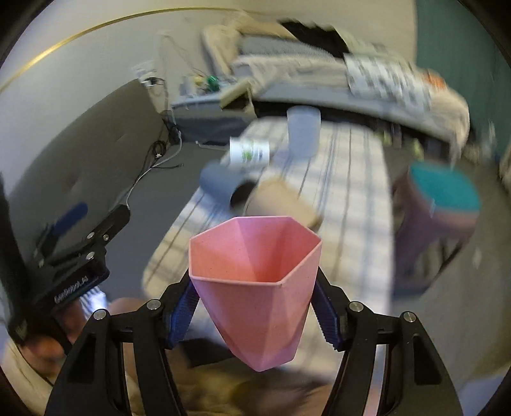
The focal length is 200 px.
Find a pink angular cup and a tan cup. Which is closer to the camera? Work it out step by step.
Pink angular cup: at (259, 315), depth ≈ 7.8 cm
Tan cup: at (272, 198), depth ≈ 26.0 cm
Comparison: 7.8 < 26.0
Closer: pink angular cup
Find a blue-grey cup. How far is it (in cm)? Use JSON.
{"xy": [229, 187], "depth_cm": 30.8}
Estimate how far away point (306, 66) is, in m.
1.074
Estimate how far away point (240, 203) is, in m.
0.340
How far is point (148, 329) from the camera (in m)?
0.059
